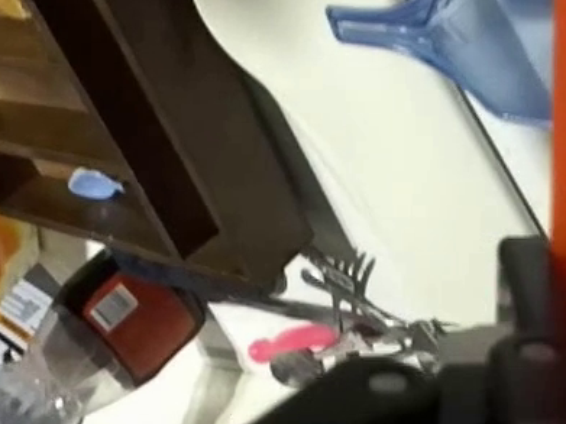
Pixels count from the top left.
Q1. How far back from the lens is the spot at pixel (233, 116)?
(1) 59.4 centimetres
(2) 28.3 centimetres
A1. 1

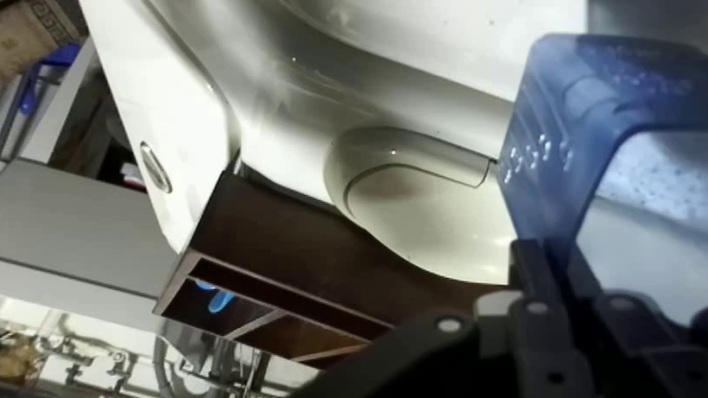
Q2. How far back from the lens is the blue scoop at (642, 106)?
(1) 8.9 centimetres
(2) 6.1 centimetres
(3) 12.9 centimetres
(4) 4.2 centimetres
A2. 3

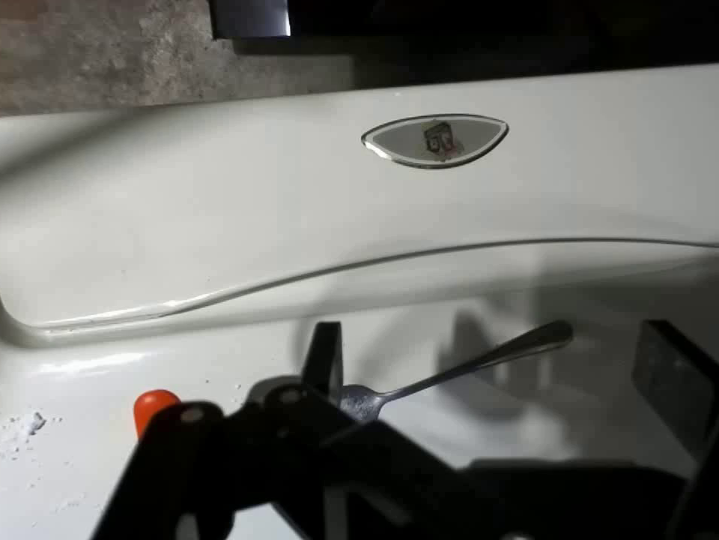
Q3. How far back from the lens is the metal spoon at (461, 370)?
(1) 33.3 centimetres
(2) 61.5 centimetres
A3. 1

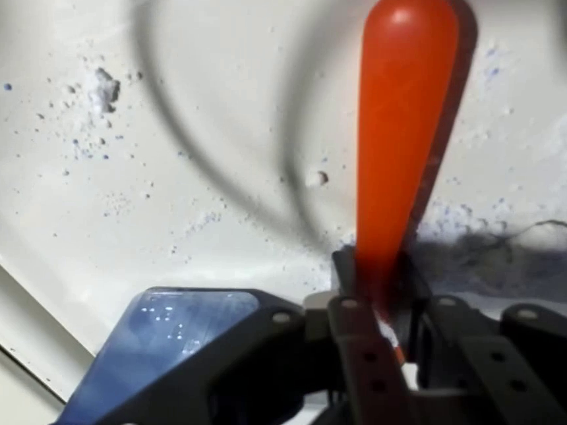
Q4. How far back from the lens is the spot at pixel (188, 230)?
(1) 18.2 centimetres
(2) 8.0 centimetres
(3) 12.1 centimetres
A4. 1

